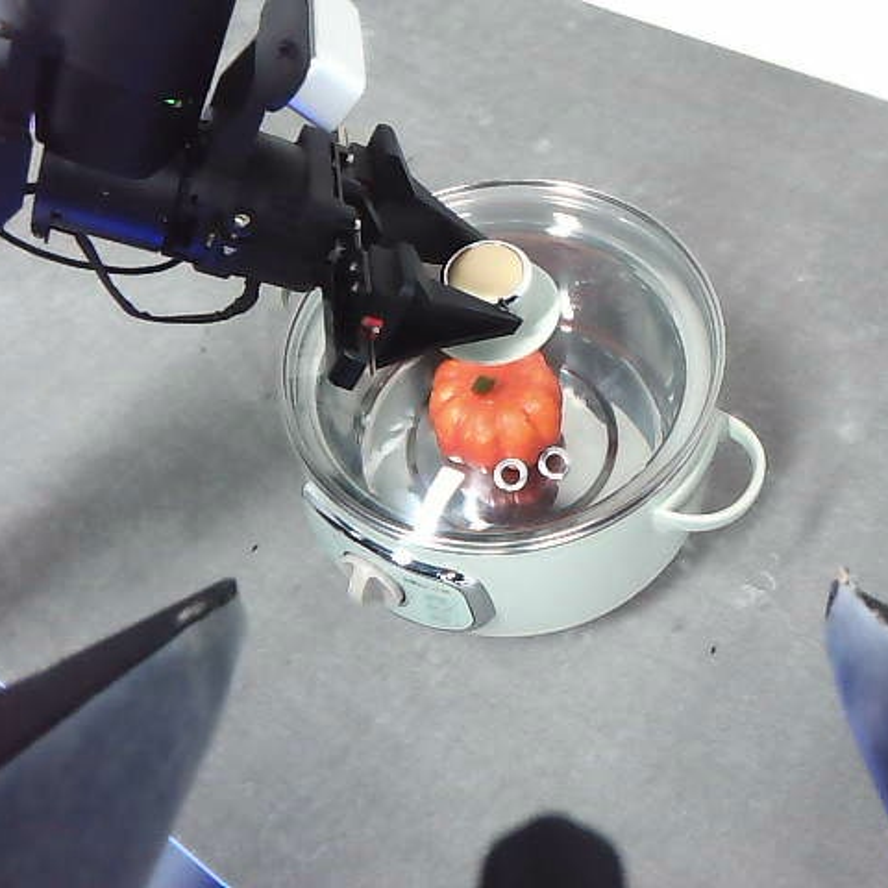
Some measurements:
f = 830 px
Which would survive longer if the image were gradually cropped from the right: the lid or the orange pumpkin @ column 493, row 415?
the orange pumpkin
To bring the lid and the gripper together by moving only the gripper, which way should it go in the camera view: left or right?
right
